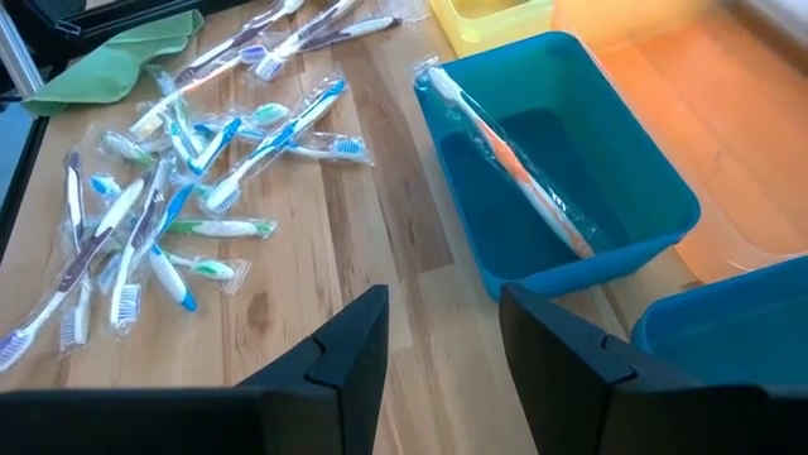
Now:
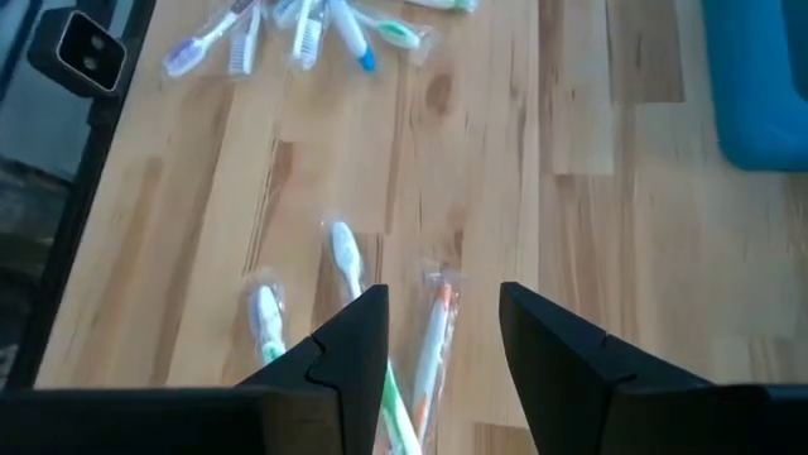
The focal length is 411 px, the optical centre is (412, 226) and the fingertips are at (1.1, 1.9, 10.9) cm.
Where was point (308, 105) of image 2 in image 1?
[141, 358]
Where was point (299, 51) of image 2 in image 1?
[117, 318]
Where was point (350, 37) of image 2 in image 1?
[171, 285]
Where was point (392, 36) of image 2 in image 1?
[208, 274]
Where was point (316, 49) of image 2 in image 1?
[134, 311]
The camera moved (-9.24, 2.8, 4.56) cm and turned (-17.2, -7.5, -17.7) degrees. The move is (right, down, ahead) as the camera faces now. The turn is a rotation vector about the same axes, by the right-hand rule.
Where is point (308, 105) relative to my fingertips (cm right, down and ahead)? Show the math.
Match in image 1: (141, 358)
Lens distortion: small
Without the rotation = (141, 358) rotated by (17.2, 7.5, 17.7) degrees = (210, 156)
Shift in x = 210 - 308 = -98 px
Pixels from centre = 210 - 412 = -202 px
Depth = (focal length * move right - pixels from centre * move ahead) / shift = (411 * (-9.24) - (-202) * 4.56) / (-98) = (-3797.64 - (-921.12)) / (-98) = -2876.52 / (-98) = 29.4 cm
Right of the camera = (x - centre x) * depth / focal length = (308 - 412) * 29.4 / 411 = -7.4 cm
Down from the camera = (y - centre y) * depth / focal length = (105 - 226) * 29.4 / 411 = -8.7 cm
Offset = (right, down, depth) - fingertips = (-7.4, -8.7, 29.4) - (1.1, 1.9, 10.9) = (-8.5, -10.6, 18.5) cm
Between the fingers? no
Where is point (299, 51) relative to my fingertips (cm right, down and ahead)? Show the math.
Match in image 1: (117, 318)
Lens distortion: small
Without the rotation = (117, 318) rotated by (17.2, 7.5, 17.7) degrees = (195, 113)
Shift in x = 195 - 299 = -104 px
Pixels from centre = 195 - 412 = -217 px
Depth = (focal length * move right - pixels from centre * move ahead) / shift = (411 * (-9.24) - (-217) * 4.56) / (-104) = (-3797.64 - (-989.52)) / (-104) = -2808.12 / (-104) = 27.0 cm
Right of the camera = (x - centre x) * depth / focal length = (299 - 412) * 27.0 / 411 = -7.4 cm
Down from the camera = (y - centre y) * depth / focal length = (51 - 226) * 27.0 / 411 = -11.5 cm
Offset = (right, down, depth) - fingertips = (-7.4, -11.5, 27.0) - (1.1, 1.9, 10.9) = (-8.5, -13.4, 16.1) cm
Between the fingers? no
